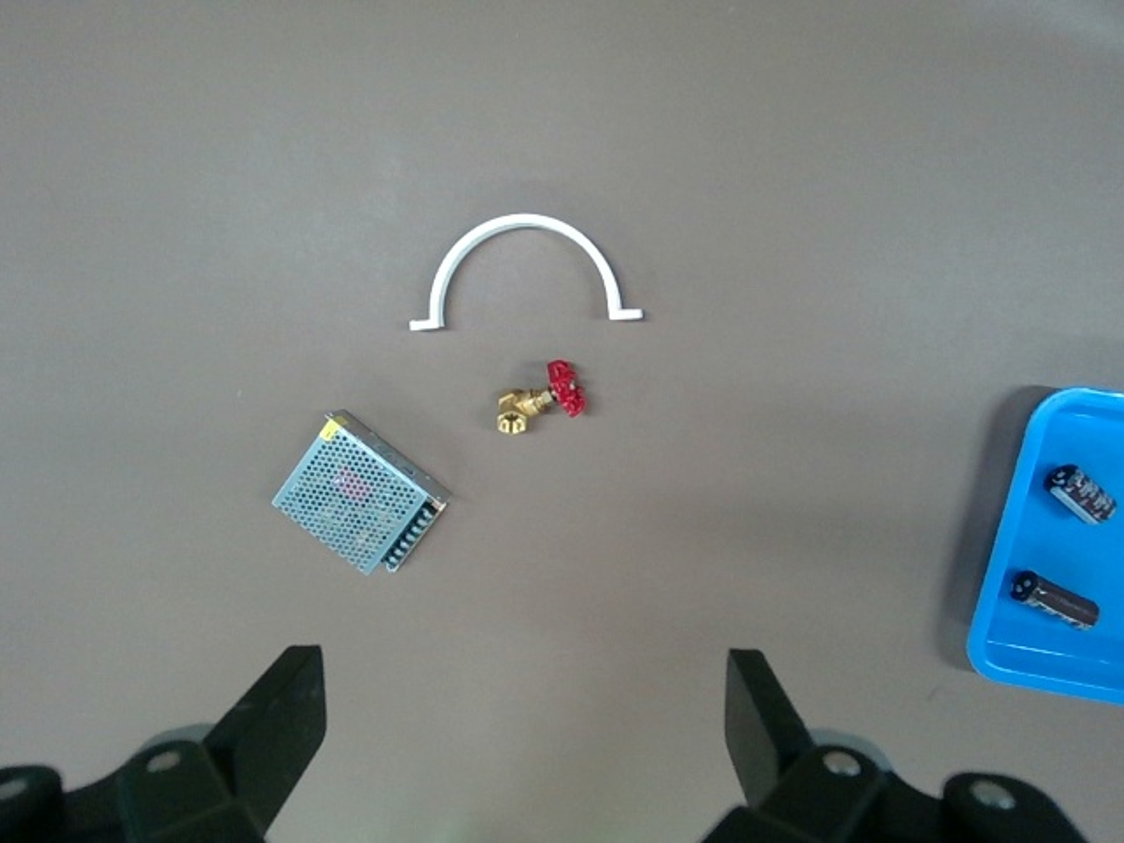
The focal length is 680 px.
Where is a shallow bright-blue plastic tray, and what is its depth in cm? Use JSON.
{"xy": [1005, 578], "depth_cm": 60.5}
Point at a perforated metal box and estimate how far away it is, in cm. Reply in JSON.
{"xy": [360, 496], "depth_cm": 60.6}
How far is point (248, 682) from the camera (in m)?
0.683
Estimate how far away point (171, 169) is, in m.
0.604
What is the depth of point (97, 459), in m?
0.655
